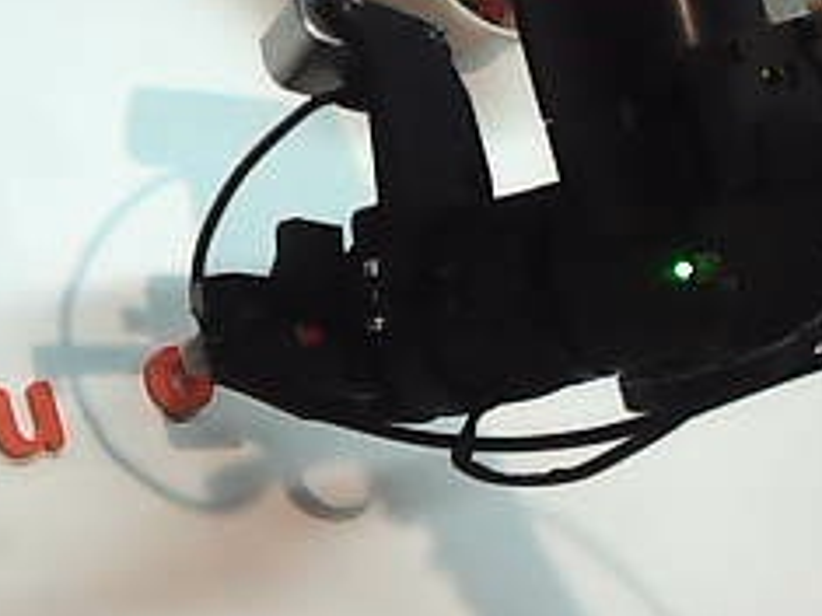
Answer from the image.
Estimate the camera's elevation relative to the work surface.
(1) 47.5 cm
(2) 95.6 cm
1
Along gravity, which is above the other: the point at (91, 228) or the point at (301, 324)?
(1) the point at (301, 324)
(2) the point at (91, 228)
1
